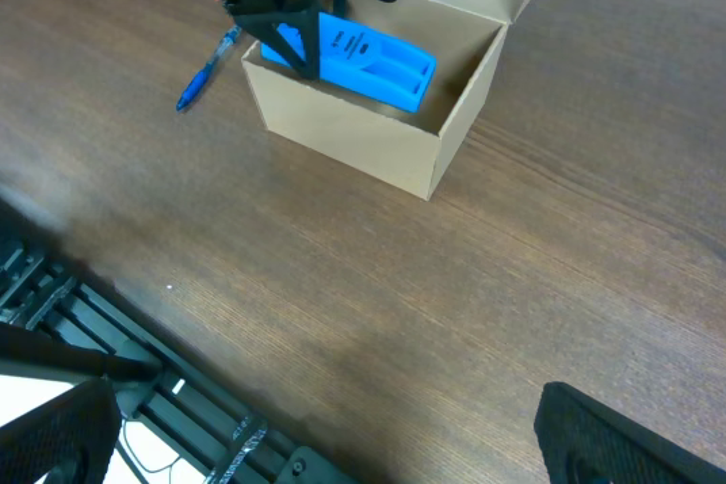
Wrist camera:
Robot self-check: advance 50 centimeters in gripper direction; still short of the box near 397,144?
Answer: No
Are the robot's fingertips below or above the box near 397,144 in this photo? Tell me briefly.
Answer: In the photo, the robot's fingertips are below the box near 397,144.
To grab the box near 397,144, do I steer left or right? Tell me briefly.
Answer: Right, as far as I can tell.
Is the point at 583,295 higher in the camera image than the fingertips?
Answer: Yes.
